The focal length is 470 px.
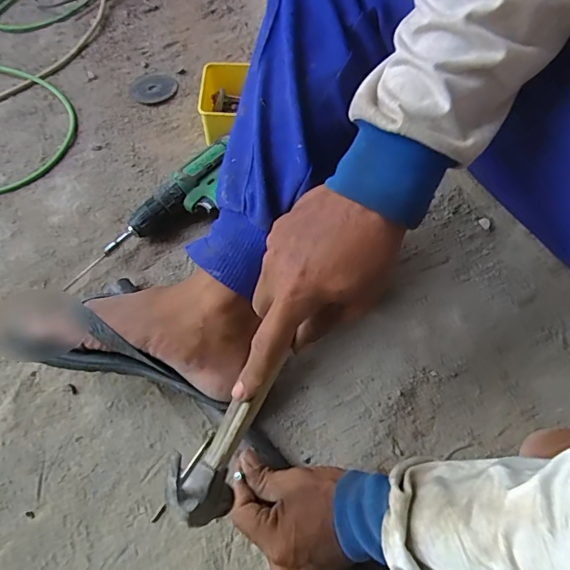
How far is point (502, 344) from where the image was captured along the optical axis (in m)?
0.550

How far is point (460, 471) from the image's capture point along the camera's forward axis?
372 mm

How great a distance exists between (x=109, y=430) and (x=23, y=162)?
41.8 centimetres

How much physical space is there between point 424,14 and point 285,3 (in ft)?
0.522

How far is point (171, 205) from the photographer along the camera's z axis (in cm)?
59.7

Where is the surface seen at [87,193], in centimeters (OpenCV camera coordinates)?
(-27.4, -12.9, 64.1)

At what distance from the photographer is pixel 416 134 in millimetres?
284

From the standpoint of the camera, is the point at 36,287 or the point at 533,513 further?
the point at 36,287

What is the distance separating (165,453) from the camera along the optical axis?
19.74 inches

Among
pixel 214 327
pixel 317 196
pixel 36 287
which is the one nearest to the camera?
pixel 317 196

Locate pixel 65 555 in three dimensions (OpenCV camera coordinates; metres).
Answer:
(-0.203, 0.247, 0.470)

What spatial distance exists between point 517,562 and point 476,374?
0.269 m

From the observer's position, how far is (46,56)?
777 millimetres

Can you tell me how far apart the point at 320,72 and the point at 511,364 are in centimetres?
38.3

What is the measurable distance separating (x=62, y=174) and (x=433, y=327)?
548 mm

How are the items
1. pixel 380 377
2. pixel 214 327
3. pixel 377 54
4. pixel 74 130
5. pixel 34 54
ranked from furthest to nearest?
pixel 34 54 → pixel 74 130 → pixel 380 377 → pixel 214 327 → pixel 377 54

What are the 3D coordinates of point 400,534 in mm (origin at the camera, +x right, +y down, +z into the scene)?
(77, 164, 338)

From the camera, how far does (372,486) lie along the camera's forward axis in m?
0.387

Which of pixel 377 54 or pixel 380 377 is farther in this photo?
pixel 380 377

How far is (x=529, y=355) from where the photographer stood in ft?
1.790

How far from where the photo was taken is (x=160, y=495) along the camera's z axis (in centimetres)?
48.7

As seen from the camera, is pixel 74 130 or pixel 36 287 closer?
pixel 36 287

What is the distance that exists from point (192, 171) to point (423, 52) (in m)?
0.374
